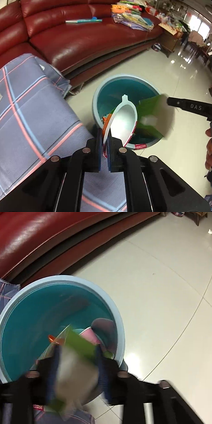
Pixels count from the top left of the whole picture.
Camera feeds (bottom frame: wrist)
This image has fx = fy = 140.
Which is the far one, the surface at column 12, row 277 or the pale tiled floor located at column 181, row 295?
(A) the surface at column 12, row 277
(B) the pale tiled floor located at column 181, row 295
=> B
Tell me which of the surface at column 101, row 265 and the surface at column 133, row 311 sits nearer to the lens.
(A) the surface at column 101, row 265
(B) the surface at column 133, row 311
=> B
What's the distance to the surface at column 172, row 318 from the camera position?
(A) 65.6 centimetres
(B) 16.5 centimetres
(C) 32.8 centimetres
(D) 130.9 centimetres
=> A
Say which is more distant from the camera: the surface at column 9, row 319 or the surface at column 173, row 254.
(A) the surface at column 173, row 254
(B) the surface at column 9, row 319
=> A
